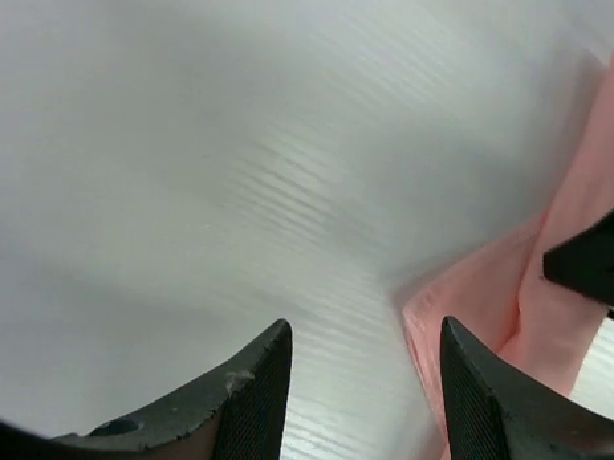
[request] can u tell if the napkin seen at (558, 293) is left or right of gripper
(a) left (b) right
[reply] (b) right
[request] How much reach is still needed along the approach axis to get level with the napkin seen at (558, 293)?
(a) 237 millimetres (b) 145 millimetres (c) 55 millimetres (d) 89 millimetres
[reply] (c) 55 millimetres
